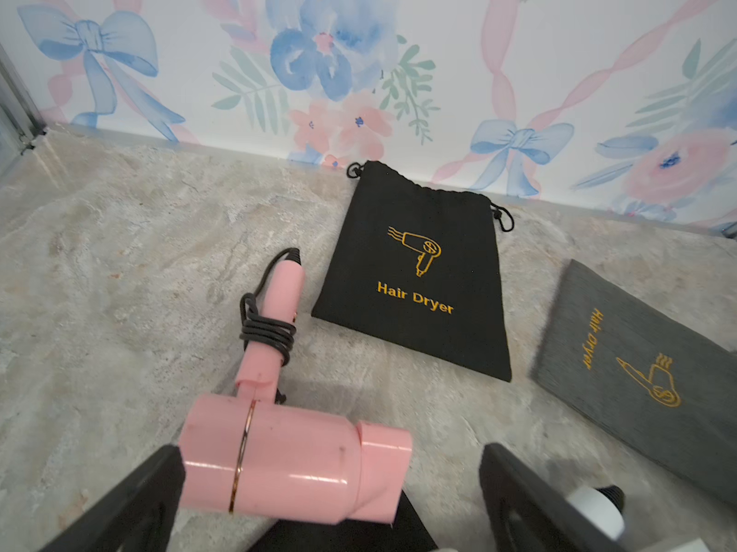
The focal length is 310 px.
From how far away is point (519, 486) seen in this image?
80mm

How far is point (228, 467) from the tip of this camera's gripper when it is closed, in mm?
126

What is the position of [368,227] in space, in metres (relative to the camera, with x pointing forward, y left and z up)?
(0.395, 0.002, 0.057)

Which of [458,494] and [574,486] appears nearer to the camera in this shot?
[458,494]

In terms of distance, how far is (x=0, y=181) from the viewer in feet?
0.999

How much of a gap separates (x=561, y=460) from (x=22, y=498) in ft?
1.443

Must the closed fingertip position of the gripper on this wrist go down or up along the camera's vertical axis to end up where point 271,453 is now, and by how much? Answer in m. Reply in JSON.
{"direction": "down", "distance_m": 0.054}

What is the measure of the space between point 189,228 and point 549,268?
0.473 m

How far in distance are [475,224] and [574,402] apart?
221 millimetres

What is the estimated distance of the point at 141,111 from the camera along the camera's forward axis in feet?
1.280

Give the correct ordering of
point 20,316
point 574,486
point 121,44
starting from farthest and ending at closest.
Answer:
1. point 121,44
2. point 574,486
3. point 20,316

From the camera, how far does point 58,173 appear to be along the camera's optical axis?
32.6 centimetres

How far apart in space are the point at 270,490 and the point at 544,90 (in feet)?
1.702

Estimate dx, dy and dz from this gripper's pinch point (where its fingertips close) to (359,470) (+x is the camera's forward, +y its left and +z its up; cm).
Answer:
(11.2, -0.4, -7.0)

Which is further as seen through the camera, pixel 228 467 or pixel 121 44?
pixel 121 44

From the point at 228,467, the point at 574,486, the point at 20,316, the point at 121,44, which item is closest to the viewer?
the point at 228,467

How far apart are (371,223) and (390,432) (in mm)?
243

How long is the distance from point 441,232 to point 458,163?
0.459 ft

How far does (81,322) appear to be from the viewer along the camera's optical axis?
25.2 cm

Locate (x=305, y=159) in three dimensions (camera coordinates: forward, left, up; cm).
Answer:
(46.8, 9.9, 16.7)

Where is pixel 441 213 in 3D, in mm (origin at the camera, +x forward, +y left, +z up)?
(445, -99, 81)

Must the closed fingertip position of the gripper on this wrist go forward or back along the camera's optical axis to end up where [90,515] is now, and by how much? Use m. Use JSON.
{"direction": "back", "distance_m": 0.035}

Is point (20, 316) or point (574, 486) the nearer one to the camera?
point (20, 316)

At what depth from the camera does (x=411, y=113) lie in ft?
1.435

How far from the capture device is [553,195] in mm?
571

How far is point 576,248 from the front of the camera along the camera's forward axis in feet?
1.643

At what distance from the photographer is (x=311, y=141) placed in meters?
0.449
